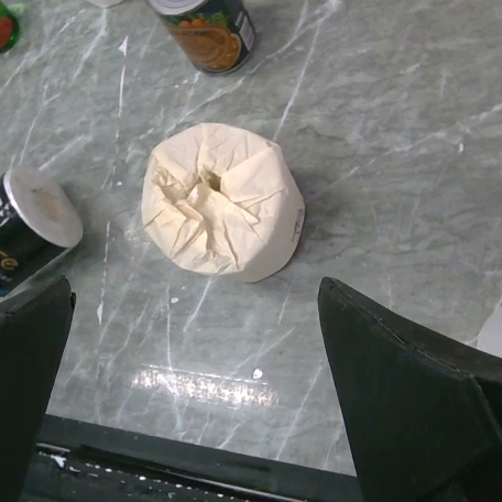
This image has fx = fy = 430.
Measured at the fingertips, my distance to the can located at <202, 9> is 28.2 centimetres.
